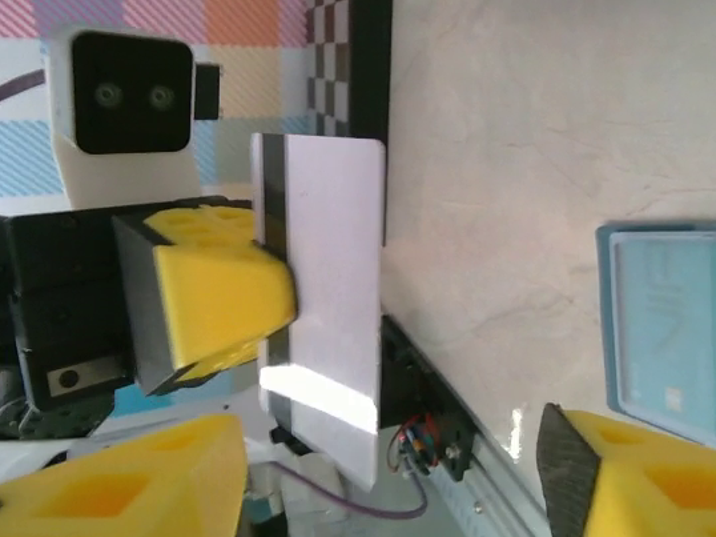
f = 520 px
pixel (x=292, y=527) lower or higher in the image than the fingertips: lower
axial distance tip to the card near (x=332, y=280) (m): 0.045
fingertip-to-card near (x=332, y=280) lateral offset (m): left 0.015
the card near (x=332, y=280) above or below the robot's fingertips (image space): above
